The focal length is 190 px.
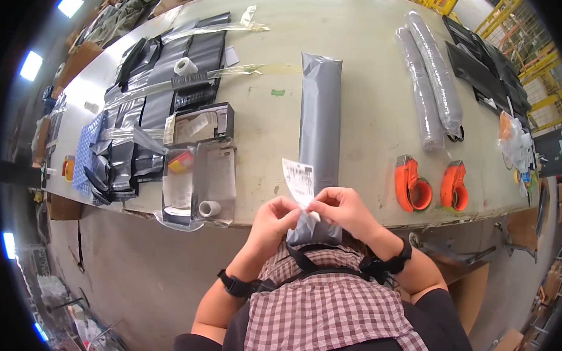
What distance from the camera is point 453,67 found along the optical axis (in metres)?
0.49

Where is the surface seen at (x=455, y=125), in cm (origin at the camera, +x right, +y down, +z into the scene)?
(48.5, -14.9, 36.2)

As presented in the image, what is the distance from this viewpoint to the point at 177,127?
21.50 inches

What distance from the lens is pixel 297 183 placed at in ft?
1.29

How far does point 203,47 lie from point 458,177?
3.307ft

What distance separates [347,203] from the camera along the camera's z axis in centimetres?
30.4

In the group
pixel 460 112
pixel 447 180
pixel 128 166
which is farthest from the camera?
pixel 128 166

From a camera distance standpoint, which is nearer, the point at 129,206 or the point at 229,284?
the point at 229,284

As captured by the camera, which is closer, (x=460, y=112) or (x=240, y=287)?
(x=240, y=287)

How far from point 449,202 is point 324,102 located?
485 mm

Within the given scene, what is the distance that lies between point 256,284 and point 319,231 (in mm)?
185

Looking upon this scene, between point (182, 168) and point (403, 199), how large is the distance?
0.63 meters

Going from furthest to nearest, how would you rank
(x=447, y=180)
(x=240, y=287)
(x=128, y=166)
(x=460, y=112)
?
(x=128, y=166)
(x=447, y=180)
(x=460, y=112)
(x=240, y=287)

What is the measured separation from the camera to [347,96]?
0.53 m

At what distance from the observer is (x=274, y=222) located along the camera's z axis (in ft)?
1.01

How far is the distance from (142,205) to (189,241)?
0.97 meters

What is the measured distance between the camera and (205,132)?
54.3 centimetres

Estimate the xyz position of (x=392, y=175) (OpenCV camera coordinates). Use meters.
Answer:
(0.316, -0.002, 0.485)

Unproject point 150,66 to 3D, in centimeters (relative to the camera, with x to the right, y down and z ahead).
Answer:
(-58.3, -48.4, 60.1)

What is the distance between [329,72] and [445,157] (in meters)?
0.47

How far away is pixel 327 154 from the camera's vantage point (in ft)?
1.49

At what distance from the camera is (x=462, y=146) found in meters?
0.47

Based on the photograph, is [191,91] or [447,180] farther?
[191,91]
